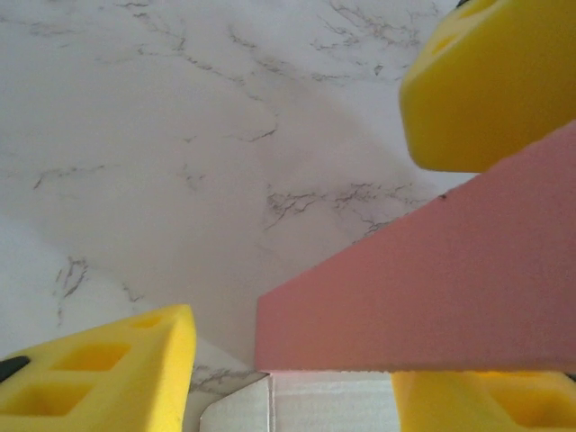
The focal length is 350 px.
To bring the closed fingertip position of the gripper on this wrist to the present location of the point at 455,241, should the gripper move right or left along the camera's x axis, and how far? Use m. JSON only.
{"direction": "right", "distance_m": 0.026}

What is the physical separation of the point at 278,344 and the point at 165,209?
69 mm

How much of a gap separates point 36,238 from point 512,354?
0.134m

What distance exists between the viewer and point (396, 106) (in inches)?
9.39

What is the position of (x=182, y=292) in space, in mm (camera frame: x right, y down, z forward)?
(-39, 29, 130)

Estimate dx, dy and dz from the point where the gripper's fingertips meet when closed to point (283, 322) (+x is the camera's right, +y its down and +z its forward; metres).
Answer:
(-0.002, 0.005, 0.018)

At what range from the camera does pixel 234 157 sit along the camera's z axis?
0.539 feet

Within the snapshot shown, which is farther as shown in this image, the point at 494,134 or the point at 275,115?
the point at 275,115

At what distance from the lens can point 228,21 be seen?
0.201 meters

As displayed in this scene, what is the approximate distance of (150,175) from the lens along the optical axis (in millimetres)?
143

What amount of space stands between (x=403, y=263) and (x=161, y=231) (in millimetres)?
99

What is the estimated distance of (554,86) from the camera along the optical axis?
0.058 metres

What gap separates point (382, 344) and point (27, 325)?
10.5 cm

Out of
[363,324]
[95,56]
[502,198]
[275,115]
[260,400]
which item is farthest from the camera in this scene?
[275,115]

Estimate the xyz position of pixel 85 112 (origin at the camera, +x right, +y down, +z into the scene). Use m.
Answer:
(-0.082, -0.042, 0.142)

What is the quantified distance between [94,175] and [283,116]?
9.9 centimetres

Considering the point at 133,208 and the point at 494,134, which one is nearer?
the point at 494,134

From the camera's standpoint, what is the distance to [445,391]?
0.198ft

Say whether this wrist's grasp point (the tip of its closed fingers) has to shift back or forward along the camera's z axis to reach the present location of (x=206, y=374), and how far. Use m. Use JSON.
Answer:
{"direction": "forward", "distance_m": 0.027}

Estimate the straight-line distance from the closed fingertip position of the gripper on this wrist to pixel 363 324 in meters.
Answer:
0.027

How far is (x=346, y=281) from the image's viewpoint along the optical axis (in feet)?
0.274

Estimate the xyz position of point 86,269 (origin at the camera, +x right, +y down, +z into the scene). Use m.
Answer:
(-0.068, 0.019, 0.119)

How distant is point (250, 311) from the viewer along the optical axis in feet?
0.452

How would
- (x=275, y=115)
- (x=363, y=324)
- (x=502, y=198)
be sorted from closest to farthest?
1. (x=502, y=198)
2. (x=363, y=324)
3. (x=275, y=115)

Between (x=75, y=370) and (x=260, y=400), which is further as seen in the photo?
(x=260, y=400)

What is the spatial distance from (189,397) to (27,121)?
0.117 meters

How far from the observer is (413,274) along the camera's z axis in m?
0.064
